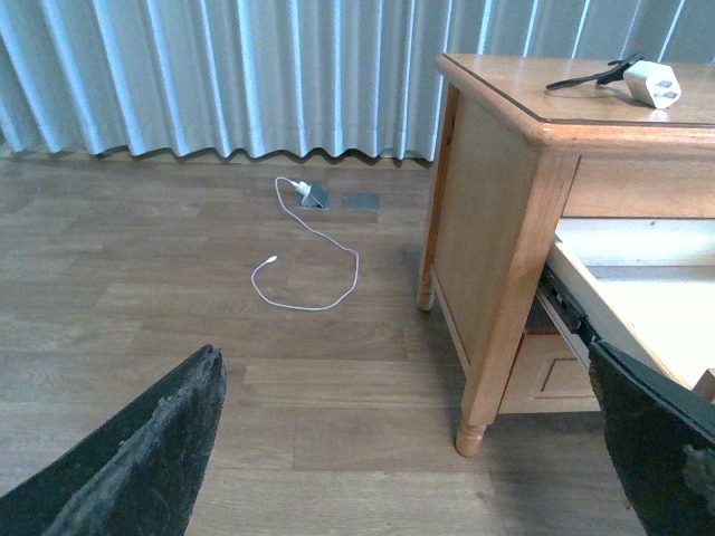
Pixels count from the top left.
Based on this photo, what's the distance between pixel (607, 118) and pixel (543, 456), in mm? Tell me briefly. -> As the crow flies, pixel (607, 118) to pixel (543, 456) is 529 millimetres.
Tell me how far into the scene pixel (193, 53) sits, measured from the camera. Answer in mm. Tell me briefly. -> The image puts pixel (193, 53) at a depth of 1583 millimetres.
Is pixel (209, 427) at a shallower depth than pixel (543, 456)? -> yes
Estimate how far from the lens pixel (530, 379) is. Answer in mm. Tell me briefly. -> The distance from the camera to pixel (530, 379) is 585 millimetres.
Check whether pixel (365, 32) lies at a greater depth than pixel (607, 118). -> yes
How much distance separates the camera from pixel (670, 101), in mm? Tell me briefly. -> Pixel (670, 101) lies at roughly 431 millimetres from the camera.
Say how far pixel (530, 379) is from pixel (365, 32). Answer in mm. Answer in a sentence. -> The segment joining pixel (530, 379) and pixel (365, 32) has a length of 1420 millimetres.
